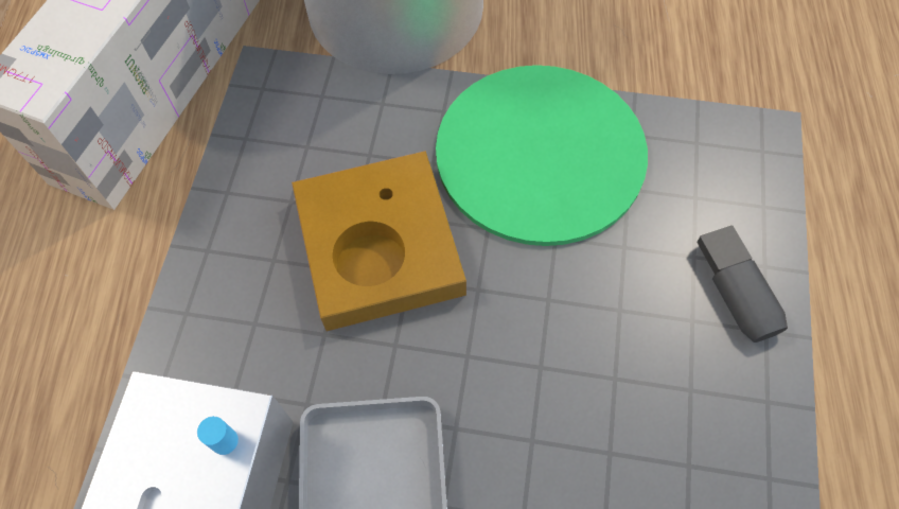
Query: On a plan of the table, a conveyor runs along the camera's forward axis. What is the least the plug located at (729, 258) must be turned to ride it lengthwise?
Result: 18°.
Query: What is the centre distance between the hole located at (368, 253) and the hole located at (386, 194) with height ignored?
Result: 2.9 centimetres.
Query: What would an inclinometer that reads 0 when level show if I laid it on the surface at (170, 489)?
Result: 0°.
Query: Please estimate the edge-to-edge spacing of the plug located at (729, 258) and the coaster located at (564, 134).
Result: 3.2 centimetres.
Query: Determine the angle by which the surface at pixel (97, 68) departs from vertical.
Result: 0°.
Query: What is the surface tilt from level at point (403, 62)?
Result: 90°.
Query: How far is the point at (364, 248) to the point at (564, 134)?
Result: 10.7 centimetres.
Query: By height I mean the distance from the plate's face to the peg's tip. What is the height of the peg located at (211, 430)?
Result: 1.5 centimetres.
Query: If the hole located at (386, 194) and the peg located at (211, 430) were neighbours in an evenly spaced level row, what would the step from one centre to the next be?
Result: 12.1 centimetres.
